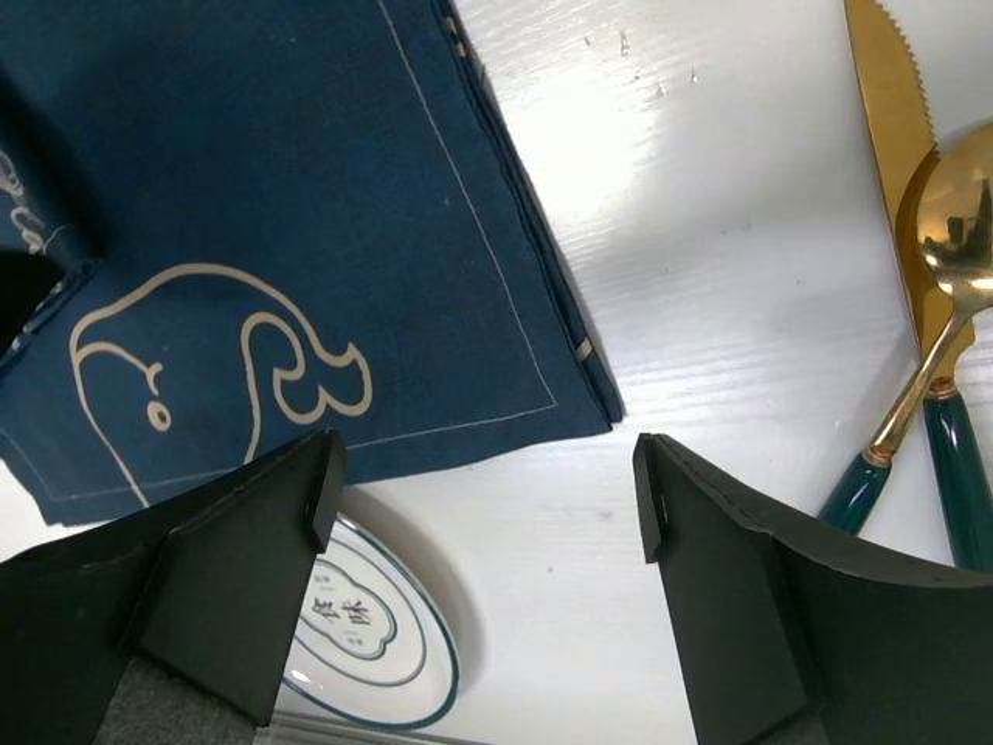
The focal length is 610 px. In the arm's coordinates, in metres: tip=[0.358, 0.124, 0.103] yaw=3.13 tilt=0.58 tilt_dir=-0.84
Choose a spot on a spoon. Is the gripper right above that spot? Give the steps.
Spoon: at (956, 202)
Spot straight below the gripper: (594, 323)
Error right in the image ≈ 0.097 m
Error up in the image ≈ 0.052 m
Image right, in the arm's axes = (cos(yaw), sin(yaw)) = (cos(3.13), sin(3.13)) = (-1.000, 0.012)
Image up, in the arm's axes = (-sin(yaw), cos(yaw)) = (-0.012, -1.000)
Move = error right × image right + error up × image up = 0.097 × (-1.000, 0.012) + 0.052 × (-0.012, -1.000) = (-0.098, -0.051) m
Goal = tip + move = (0.358, 0.124) + (-0.098, -0.051) = (0.260, 0.073) m
Length of the move = √((-0.098)² + (-0.051)²) = 0.110 m
Lined up (within 0.02 m)? 0.110 ≥ 0.02, so no
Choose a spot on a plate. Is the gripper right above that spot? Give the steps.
Plate: at (374, 658)
Spot straight below the gripper: (594, 323)
Error right in the image ≈ -0.124 m
Error up in the image ≈ -0.239 m
Image right, in the arm's axes = (cos(yaw), sin(yaw)) = (cos(3.13), sin(3.13)) = (-1.000, 0.012)
Image up, in the arm's axes = (-sin(yaw), cos(yaw)) = (-0.012, -1.000)
Move = error right × image right + error up × image up = -0.124 × (-1.000, 0.012) + (-0.239) × (-0.012, -1.000) = (0.127, 0.238) m
Goal = tip + move = (0.358, 0.124) + (0.127, 0.238) = (0.485, 0.362) m
Length of the move = √(0.127² + 0.238²) = 0.270 m
Lined up (within 0.02 m)? 0.270 ≥ 0.02, so no
